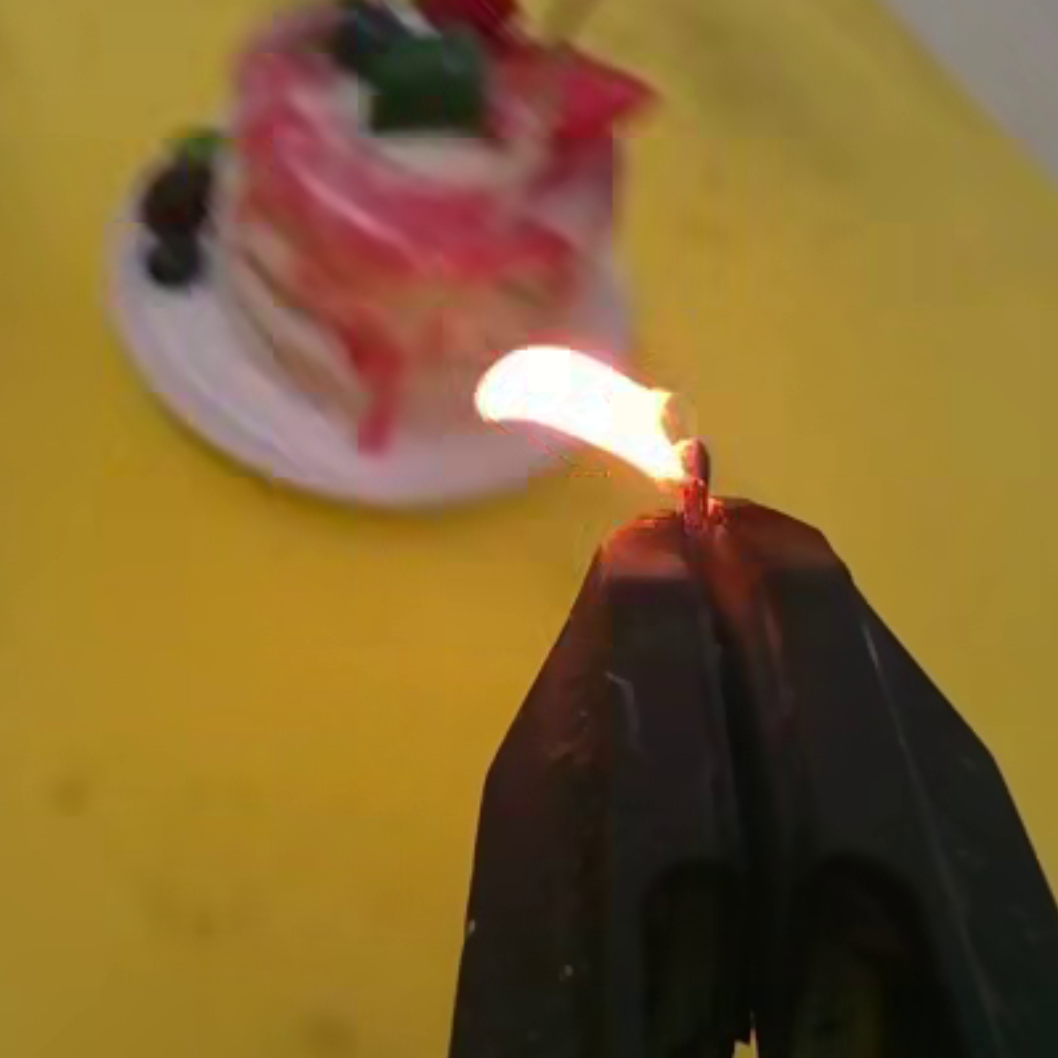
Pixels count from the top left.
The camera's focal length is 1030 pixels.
Could a parallel gripper set to 20 centimetres close around the cake? (Y/N)
=> Y
